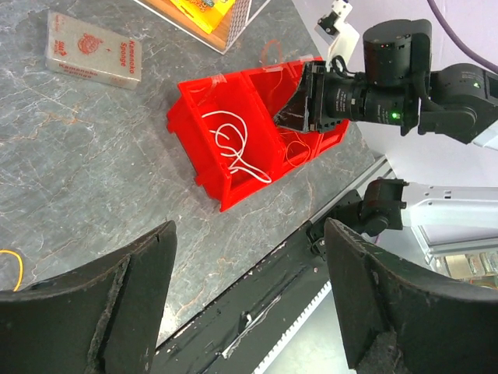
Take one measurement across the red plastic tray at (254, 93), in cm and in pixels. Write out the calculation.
True size ≈ 18.6 cm
Edges: (226, 75), (284, 174)
Size in pixels = √((284 - 226)² + (174 - 75)²) = 115 px
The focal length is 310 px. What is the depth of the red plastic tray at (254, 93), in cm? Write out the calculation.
Distance = focal length × true size / size in pixels = 310 × 18.6 / 115 = 50.1 cm
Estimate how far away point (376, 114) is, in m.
0.39
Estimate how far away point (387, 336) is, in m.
0.08
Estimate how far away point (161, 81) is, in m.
0.47
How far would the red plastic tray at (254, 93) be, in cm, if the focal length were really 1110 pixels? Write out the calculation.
Distance = focal length × true size / size in pixels = 1110 × 18.6 / 115 = 179.5 cm
